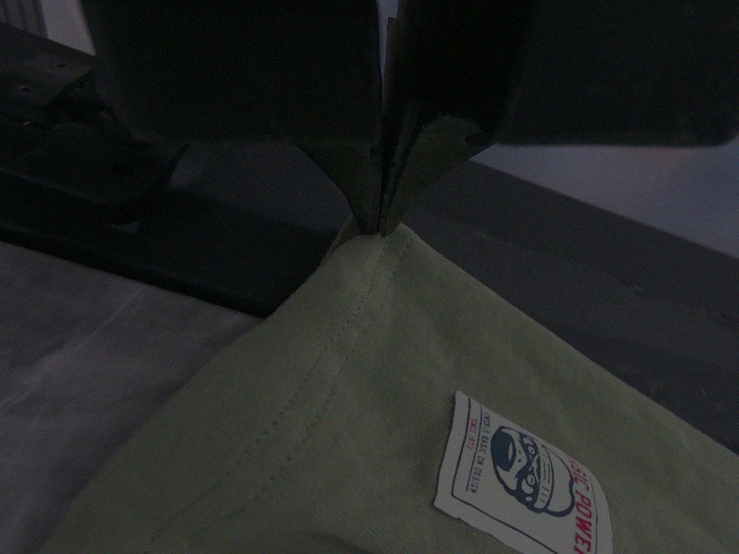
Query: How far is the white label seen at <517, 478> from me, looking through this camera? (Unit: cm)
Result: 12.0
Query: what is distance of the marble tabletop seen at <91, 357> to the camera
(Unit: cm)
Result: 10.9
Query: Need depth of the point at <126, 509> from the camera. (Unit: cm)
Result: 9.0
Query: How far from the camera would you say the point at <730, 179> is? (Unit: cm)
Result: 32.6
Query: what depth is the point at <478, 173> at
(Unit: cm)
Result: 21.5
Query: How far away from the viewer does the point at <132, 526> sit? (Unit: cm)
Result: 8.9
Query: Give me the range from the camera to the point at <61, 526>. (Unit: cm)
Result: 8.5
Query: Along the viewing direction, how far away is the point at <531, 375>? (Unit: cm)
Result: 14.9
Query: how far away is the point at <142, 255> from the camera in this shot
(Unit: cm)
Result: 13.0
